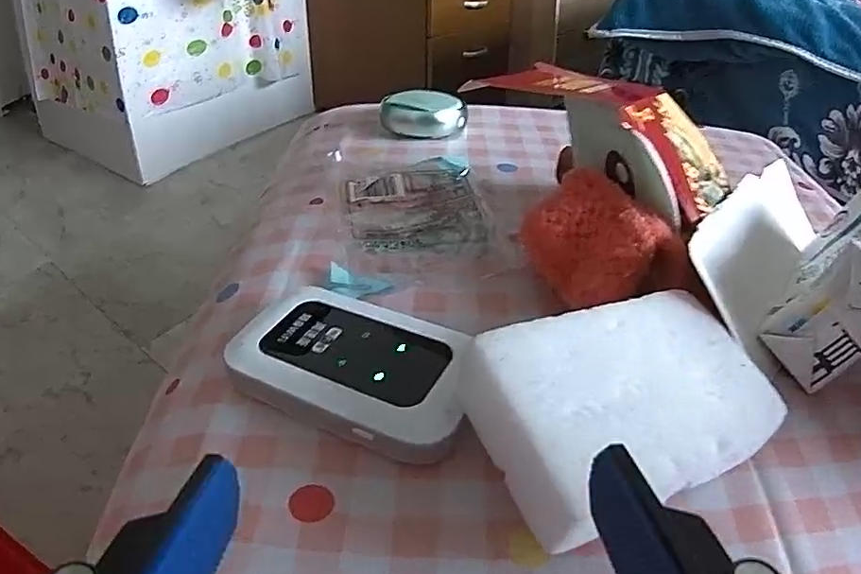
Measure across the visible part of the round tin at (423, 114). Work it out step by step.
True span ≈ 6.7 cm
Edges: (379, 114), (467, 114)
Span in the image = 467 - 379 = 88 px
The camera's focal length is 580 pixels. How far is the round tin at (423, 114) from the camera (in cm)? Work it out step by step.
Depth = focal length × true span / span in the image = 580 × 6.7 / 88 = 44.2 cm
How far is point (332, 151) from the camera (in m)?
0.407
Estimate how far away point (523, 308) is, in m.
0.259
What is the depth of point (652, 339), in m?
0.186
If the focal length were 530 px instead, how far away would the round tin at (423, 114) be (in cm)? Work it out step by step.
Depth = focal length × true span / span in the image = 530 × 6.7 / 88 = 40.4 cm
